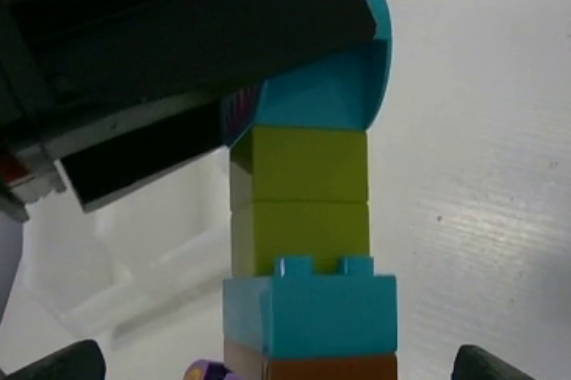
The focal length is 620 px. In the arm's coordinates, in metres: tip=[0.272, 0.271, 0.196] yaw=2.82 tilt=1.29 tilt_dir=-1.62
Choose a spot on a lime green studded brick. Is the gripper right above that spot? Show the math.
Lime green studded brick: at (282, 164)
Where the gripper would land: (274, 358)
Error right in the picture ≈ 0.010 m
Error up in the picture ≈ 0.046 m
Picture right, in the arm's axes = (cos(yaw), sin(yaw)) = (cos(2.82), sin(2.82)) = (-0.949, 0.316)
Picture up, in the arm's axes = (-sin(yaw), cos(yaw)) = (-0.316, -0.949)
Move = error right × picture right + error up × picture up = 0.010 × (-0.949, 0.316) + 0.046 × (-0.316, -0.949) = (-0.024, -0.040) m
Goal = tip + move = (0.272, 0.271) + (-0.024, -0.040) = (0.248, 0.231) m
Length of the move = √((-0.024)² + (-0.040)²) = 0.047 m
Lined up (within 0.02 m)? 0.047 ≥ 0.02, so no
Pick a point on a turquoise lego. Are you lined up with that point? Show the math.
Turquoise lego: at (296, 313)
Where the gripper would land: (274, 358)
Error right in the picture ≈ 0.012 m
Error up in the picture ≈ 0.008 m
Picture right, in the arm's axes = (cos(yaw), sin(yaw)) = (cos(2.82), sin(2.82)) = (-0.949, 0.316)
Picture up, in the arm's axes = (-sin(yaw), cos(yaw)) = (-0.316, -0.949)
Move = error right × picture right + error up × picture up = 0.012 × (-0.949, 0.316) + 0.008 × (-0.316, -0.949) = (-0.014, -0.004) m
Goal = tip + move = (0.272, 0.271) + (-0.014, -0.004) = (0.258, 0.267) m
Length of the move = √((-0.014)² + (-0.004)²) = 0.015 m
Lined up (within 0.02 m)? 0.015 < 0.02, so yes
